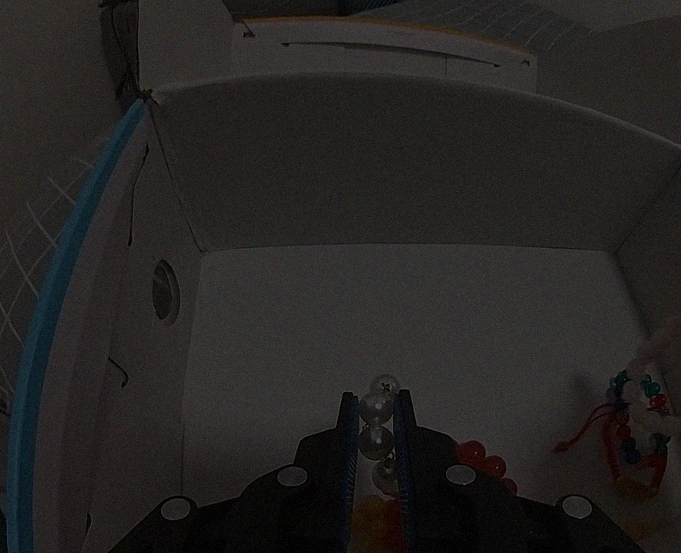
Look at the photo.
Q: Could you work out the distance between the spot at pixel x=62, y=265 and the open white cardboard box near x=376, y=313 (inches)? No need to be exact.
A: Looks like 7 inches.
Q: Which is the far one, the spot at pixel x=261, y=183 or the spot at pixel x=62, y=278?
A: the spot at pixel x=261, y=183
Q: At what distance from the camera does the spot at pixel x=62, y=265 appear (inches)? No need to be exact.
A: I'd estimate 4 inches.
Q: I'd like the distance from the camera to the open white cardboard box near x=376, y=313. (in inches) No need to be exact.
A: I'd estimate 9 inches.
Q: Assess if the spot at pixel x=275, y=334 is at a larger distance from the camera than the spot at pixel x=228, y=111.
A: Yes
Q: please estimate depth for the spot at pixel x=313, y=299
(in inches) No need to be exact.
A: Roughly 9 inches from the viewpoint.
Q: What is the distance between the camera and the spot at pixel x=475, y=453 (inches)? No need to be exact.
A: Depth: 6 inches.
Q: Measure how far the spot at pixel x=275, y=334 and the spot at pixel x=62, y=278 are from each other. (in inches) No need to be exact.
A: Around 5 inches, point to point.
